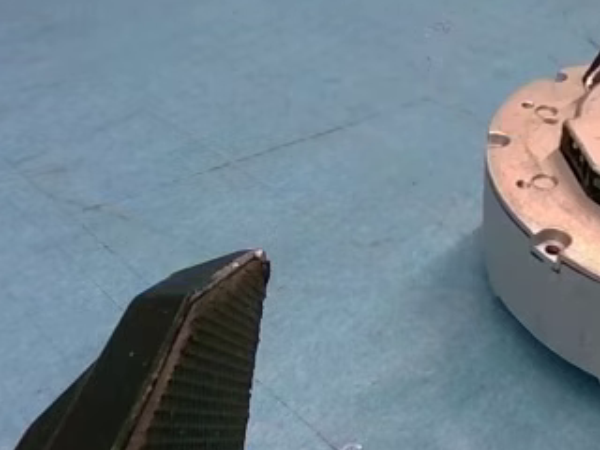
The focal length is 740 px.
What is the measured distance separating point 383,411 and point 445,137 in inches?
4.14

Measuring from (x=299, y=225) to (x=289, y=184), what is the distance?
1.9 cm

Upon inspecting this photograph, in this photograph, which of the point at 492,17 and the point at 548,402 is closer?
the point at 548,402

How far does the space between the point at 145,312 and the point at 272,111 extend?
165mm

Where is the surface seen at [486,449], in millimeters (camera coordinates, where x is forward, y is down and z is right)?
(138, 42, 35)

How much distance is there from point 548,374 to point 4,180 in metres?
0.156

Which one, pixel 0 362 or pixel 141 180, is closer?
pixel 0 362

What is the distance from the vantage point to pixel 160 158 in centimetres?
22.5

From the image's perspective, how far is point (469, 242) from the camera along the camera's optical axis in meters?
0.185

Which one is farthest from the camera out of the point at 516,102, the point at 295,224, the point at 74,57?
the point at 74,57

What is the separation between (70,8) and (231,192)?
0.525 feet

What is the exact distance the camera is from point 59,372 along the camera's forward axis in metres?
0.162

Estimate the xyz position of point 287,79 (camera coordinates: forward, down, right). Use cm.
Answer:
(26.2, -5.1, -0.4)

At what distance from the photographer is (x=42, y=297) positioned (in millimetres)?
180

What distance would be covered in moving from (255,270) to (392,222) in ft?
0.316

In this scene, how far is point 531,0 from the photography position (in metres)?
0.315

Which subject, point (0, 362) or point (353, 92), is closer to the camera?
point (0, 362)

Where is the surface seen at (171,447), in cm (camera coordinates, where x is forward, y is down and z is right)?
(7.5, 2.1, -1.2)

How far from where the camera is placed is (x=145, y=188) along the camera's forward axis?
21.3cm

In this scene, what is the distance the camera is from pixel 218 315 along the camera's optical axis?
89 mm

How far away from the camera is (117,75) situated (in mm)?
269

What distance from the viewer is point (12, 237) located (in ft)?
0.654

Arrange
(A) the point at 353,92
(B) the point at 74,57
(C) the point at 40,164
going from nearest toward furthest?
(C) the point at 40,164 → (A) the point at 353,92 → (B) the point at 74,57
